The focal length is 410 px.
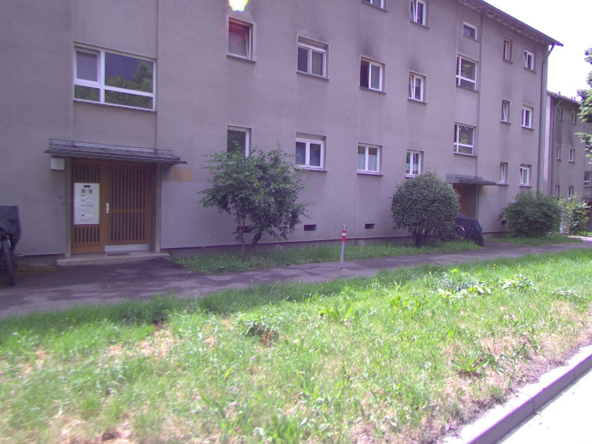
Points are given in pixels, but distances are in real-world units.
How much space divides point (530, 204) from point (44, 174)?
17.2 m

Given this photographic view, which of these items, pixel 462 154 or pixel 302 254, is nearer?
pixel 302 254

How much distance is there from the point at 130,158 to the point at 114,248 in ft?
7.76

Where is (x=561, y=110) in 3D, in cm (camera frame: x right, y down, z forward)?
(1894, -764, 2911)

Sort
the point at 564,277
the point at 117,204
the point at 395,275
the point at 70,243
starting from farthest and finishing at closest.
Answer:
the point at 117,204 > the point at 70,243 > the point at 564,277 > the point at 395,275

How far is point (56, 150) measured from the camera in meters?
8.18

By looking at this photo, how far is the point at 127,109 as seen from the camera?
959 cm

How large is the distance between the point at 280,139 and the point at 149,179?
3.80 meters

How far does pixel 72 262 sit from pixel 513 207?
16.5 metres

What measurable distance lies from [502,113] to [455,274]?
1428cm

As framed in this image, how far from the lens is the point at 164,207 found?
1012cm

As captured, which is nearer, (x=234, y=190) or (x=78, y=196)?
(x=234, y=190)

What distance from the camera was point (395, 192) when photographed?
529 inches

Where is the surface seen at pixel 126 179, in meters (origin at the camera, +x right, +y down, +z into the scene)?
(-4.15, -1.01, 10.13)

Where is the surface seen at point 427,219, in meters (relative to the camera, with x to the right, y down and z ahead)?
(3.97, -0.09, 12.41)

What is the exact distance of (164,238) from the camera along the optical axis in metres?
10.2

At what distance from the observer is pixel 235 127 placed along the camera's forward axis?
1128 cm

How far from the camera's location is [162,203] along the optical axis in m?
10.1

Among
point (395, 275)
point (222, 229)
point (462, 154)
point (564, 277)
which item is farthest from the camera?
point (462, 154)

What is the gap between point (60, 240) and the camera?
890cm

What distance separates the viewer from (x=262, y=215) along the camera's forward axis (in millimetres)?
9798

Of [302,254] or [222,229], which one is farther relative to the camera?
[222,229]

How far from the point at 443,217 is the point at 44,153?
1054 centimetres
